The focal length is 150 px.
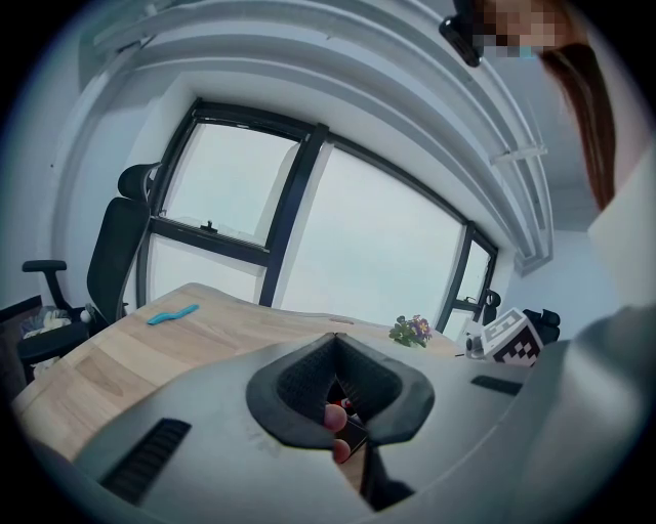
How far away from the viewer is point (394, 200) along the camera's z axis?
1.07m

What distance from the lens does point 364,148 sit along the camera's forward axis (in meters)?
0.91

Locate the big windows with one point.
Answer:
(338,235)

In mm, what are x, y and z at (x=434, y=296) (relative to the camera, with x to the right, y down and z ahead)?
(1007, 354, 1327)

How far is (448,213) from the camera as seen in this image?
4.005ft

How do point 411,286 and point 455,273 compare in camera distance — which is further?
point 455,273

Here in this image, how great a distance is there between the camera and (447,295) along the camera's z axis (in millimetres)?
1339

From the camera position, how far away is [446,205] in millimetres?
1156

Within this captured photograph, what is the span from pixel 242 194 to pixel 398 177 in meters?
1.09

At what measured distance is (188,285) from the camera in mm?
489

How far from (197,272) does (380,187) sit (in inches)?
53.23

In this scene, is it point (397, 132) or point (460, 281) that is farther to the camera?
point (460, 281)

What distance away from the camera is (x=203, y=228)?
0.76 meters

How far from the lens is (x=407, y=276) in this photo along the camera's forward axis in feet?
3.93

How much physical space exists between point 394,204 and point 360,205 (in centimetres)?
28.4

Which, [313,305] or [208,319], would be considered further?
[313,305]

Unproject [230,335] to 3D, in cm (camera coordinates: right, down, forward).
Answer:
(-27.3, 20.3, 35.0)

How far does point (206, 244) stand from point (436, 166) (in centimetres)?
150.4
